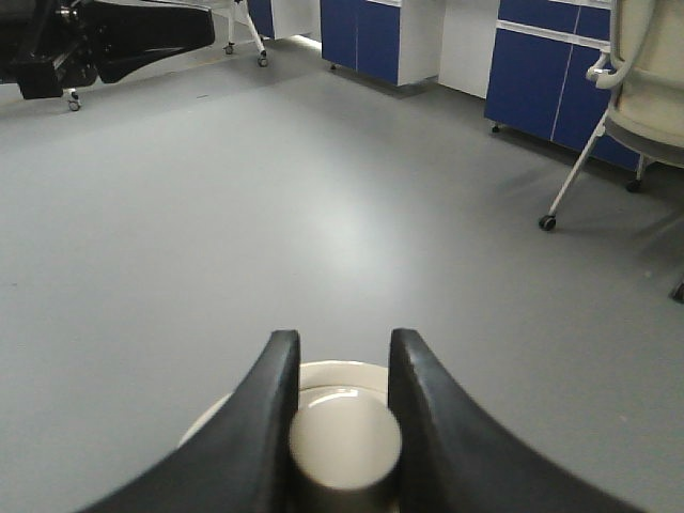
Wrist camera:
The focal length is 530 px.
Prompt: I want to know how far the point at (408,394) is from the camera. In meters, please.
Response: approximately 0.10 metres

Prompt: Depth of the round knob at (344,440) from the viewer? In meters, please.
Response: approximately 0.09 metres

Prompt: What's the distance to the point at (488,314) from the camera position? In meters, please.
Response: approximately 1.58 metres

Prompt: Is the point at (26,165) farther from the camera than the point at (483,445), or is it the other way around?
Response: the point at (26,165)

Prompt: Could you tell me how far apart the round knob at (344,440) and the point at (488,314) really are? In meters, please.
Response: approximately 1.56 metres

Prompt: Please report the distance between the lens and the point at (579,94). In meters, please.
Response: approximately 2.23 metres

Prompt: how about the point at (453,157), is it farther than 1 metre from the camera
Response: yes

